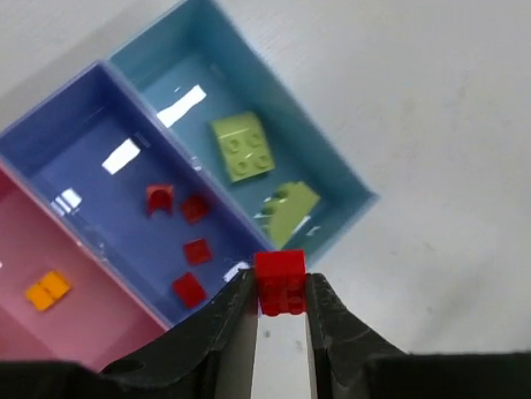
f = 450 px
[INFO] the medium blue bin at [192, 65] depth: 0.323 meters.
[INFO] the yellow-green lego at [241, 134] depth: 0.314 meters.
[INFO] the yellow-green lego at [241, 134] physical width: 0.032 meters.
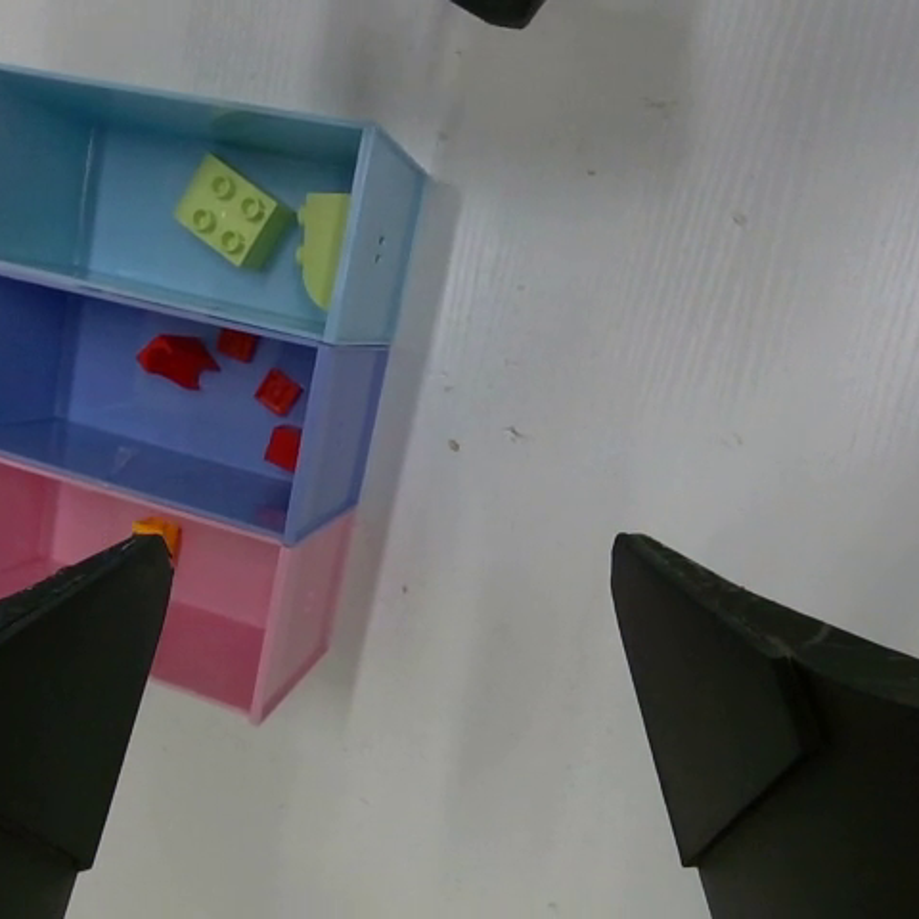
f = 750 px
[INFO] the pink bin at [251, 602] depth: 0.361 meters.
[INFO] the yellow-green lego at [230, 215] depth: 0.313 meters.
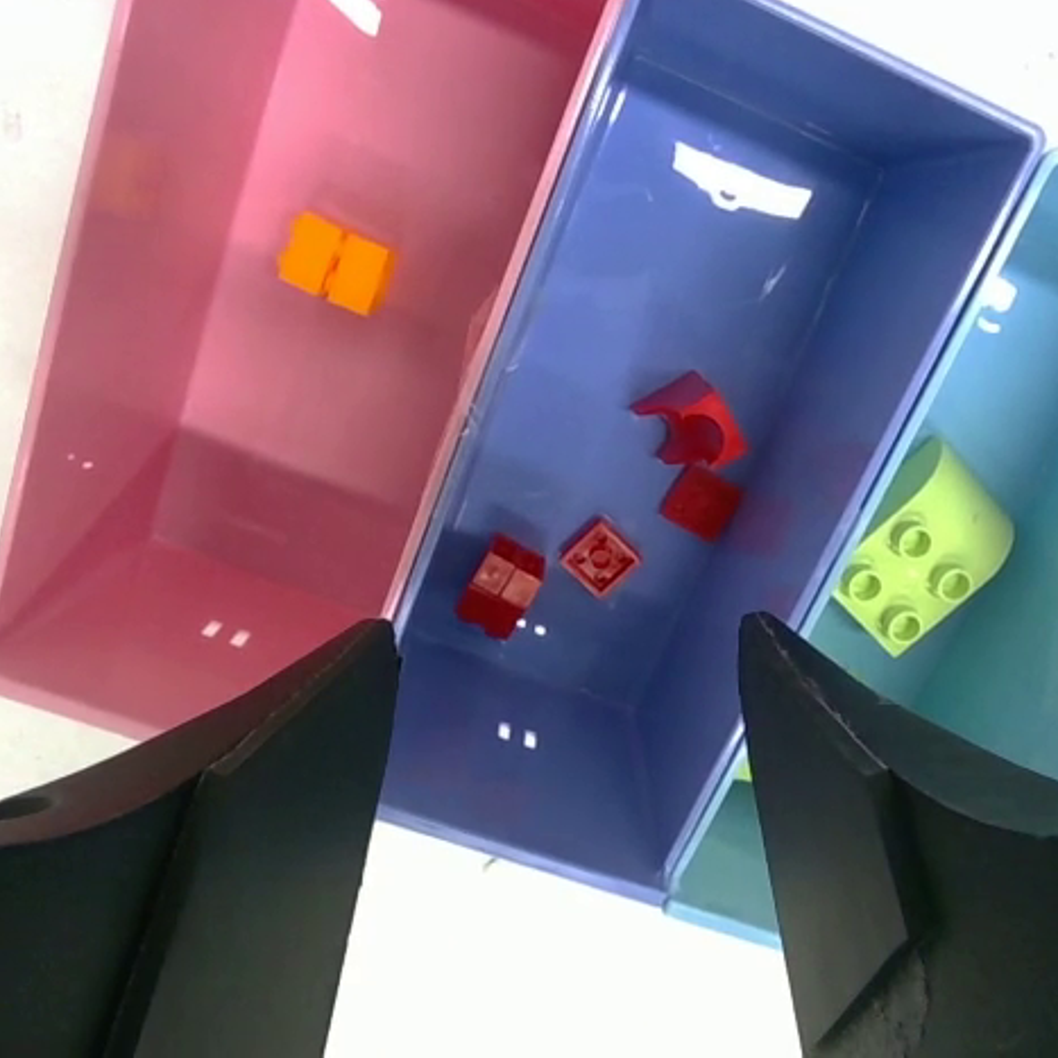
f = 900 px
[INFO] the medium blue bin at [782, 207] depth: 0.216 meters.
[INFO] the red lego at [601, 558] depth: 0.239 meters.
